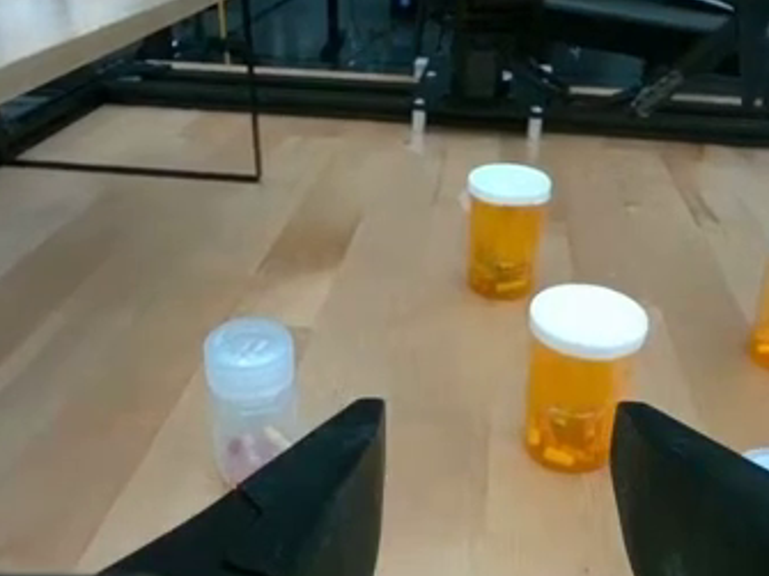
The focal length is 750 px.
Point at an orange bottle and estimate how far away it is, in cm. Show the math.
Location: (579, 375)
Edge pixels: (583, 472), (589, 286)
Apparent size = sqrt((589 - 583)^2 + (472 - 286)^2) = 186 px
Real size: about 7.7 cm
Distance from the camera = focal length * real size / apparent size = 750 * 7.7 / 186 = 31.0 cm
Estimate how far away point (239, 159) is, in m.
0.61
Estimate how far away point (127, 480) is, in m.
0.29
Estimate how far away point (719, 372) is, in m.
0.38
